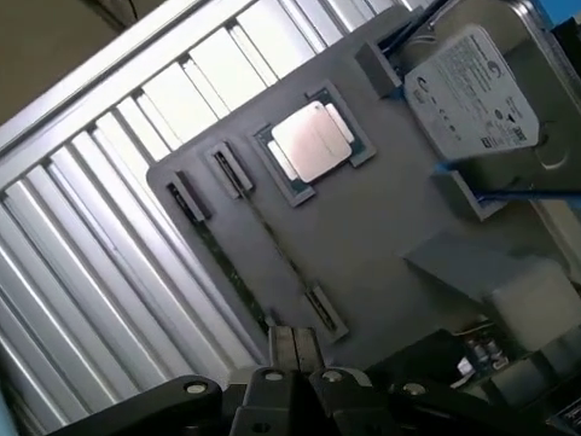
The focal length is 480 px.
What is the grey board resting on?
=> It is resting on a ribbed, silvery metal surface.
Give me the range from the camera to the ram at pixel (x=269, y=244). [cm] Round it. Say it as you would aloud.
=> Thirty-two centimetres.
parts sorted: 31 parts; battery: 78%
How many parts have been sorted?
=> 31 parts
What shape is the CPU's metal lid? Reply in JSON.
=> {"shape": "rounded square"}
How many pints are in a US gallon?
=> There are 8 US pints in a US gallon.
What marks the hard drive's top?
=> It has a white label with printed text and codes.
